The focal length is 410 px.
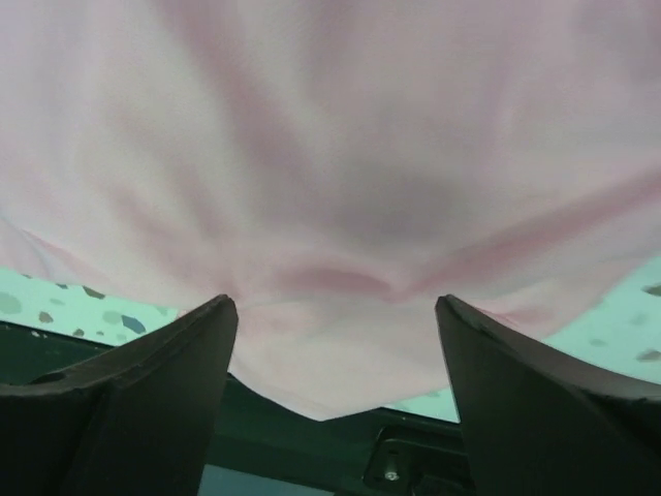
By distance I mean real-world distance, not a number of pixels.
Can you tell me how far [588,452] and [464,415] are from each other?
2.42 inches

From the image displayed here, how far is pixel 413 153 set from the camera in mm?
161

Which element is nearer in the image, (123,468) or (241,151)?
(123,468)

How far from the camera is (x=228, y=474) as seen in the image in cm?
32.8

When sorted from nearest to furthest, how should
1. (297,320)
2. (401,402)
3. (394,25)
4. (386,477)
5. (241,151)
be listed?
(394,25) < (241,151) < (297,320) < (401,402) < (386,477)

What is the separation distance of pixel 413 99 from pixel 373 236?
0.203ft

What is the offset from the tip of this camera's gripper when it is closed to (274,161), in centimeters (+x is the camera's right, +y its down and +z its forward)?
(-2.6, -5.7, 2.1)

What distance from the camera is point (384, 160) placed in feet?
0.540

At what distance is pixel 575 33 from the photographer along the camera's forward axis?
0.430 feet

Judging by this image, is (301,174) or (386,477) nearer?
(301,174)

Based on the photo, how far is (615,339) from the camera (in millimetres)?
203

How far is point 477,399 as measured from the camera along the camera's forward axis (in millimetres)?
108

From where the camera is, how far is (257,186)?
0.586 feet

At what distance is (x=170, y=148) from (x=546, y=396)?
0.540 feet

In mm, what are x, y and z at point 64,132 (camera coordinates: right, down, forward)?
(-120, -53, 175)

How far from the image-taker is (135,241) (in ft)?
0.675

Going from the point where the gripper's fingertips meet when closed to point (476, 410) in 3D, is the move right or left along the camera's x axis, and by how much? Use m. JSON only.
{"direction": "right", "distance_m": 0.039}

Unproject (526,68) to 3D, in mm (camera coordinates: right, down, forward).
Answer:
(65, -64, 139)

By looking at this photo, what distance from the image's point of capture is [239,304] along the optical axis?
22.2 cm

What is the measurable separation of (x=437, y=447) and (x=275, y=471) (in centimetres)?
13.3

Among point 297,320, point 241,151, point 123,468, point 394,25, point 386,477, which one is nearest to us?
point 123,468

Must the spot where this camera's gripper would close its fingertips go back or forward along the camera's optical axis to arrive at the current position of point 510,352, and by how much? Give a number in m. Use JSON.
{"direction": "back", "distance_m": 0.059}

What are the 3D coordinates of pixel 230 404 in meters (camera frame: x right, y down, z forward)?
(-0.073, 0.101, 0.273)

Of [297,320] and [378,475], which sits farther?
[378,475]

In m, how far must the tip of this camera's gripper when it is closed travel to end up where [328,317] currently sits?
0.072

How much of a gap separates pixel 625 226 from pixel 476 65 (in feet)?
0.308

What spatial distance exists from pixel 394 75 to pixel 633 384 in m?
0.119
